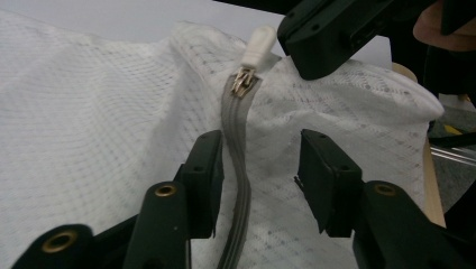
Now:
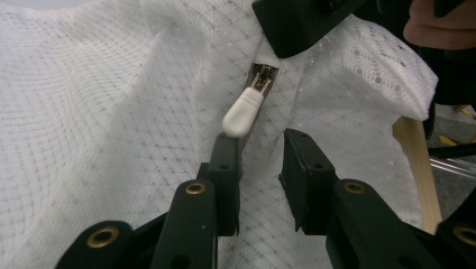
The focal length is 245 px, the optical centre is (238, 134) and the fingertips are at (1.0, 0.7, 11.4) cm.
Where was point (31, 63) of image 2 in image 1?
[52, 77]
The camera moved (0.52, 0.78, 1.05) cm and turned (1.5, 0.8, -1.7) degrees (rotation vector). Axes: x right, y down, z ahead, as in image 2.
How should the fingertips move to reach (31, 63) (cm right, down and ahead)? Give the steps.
Match in image 1: (52, 77)
Lens distortion: small
Corrected for the turn = (52, 77) rotated by (-1.5, -0.8, 1.7) degrees = (49, 78)
Disparity in x = 49 − 31 = 18 px
Pixels from centre = 49 − 238 = -189 px
Depth = (focal length × move right − pixels from centre × move ahead) ÷ disparity = (245 × 0.52 − (-189) × 1.05) ÷ 18 = (127.4 − (-198.45)) ÷ 18 = 325.85 ÷ 18 = 18.1 cm
Right of the camera ≈ -15.4 cm
Down from the camera ≈ -5.4 cm
From the fingertips = (right, down, depth) − fingertips = (-15.4, -5.4, 18.1) − (1.0, 0.7, 11.4) = (-16.4, -6.1, 6.7) cm
Between the fingers? no
